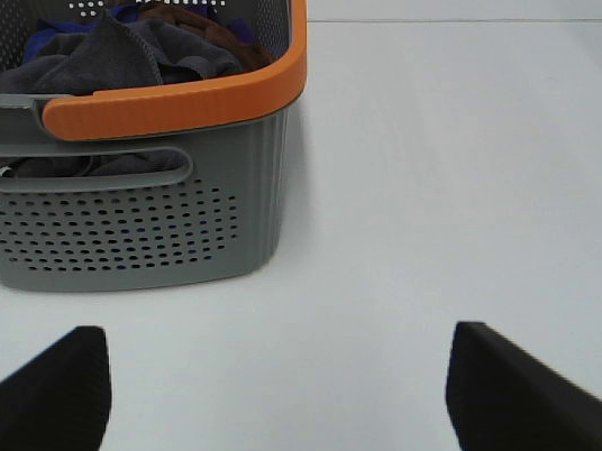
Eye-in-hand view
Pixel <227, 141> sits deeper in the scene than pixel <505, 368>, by twenty-two centimetres.
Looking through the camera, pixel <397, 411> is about thirty-seven centimetres away.
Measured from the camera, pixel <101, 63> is forty-three centimetres away.
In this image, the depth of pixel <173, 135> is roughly thirty centimetres.
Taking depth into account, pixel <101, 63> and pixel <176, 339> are twenty-two centimetres apart.
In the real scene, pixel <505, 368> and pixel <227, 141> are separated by twenty-four centimetres, point to point.
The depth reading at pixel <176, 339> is forty centimetres.
